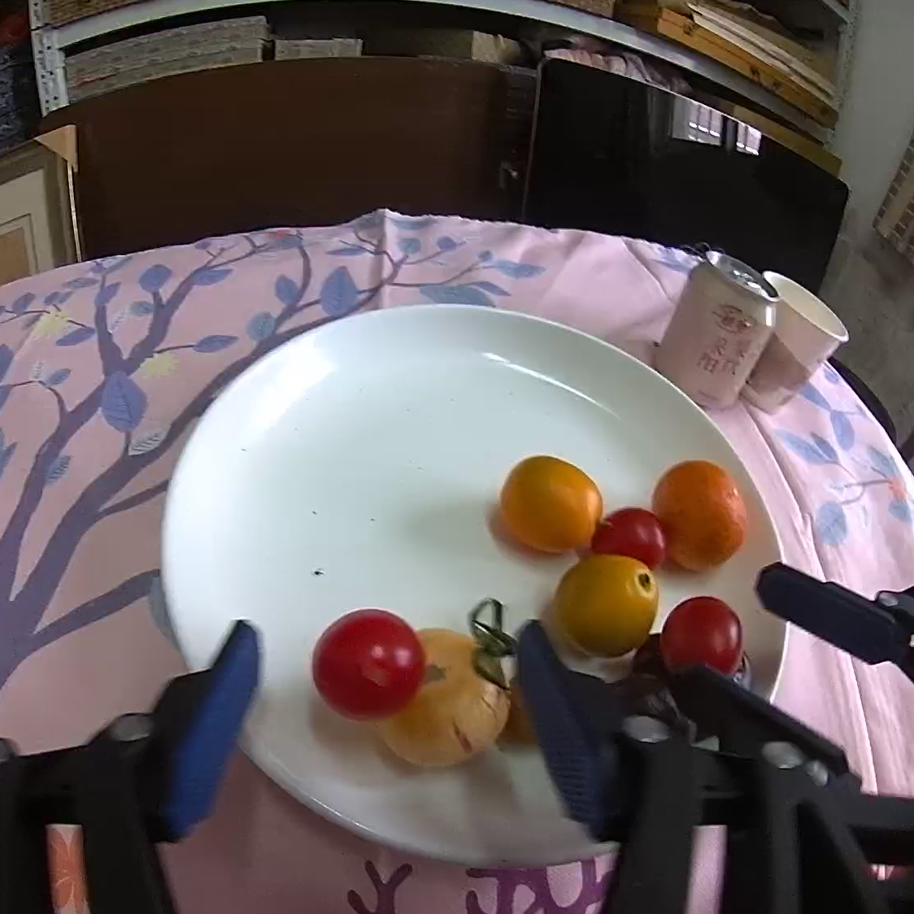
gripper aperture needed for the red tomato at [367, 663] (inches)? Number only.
1.2
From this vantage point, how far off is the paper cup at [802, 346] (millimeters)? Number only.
227
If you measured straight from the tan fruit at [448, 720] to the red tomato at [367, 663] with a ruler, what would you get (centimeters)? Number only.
3.0
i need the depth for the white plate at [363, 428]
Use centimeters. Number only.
23.2
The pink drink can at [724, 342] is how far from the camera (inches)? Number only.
9.2
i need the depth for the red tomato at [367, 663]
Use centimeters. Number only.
11.7
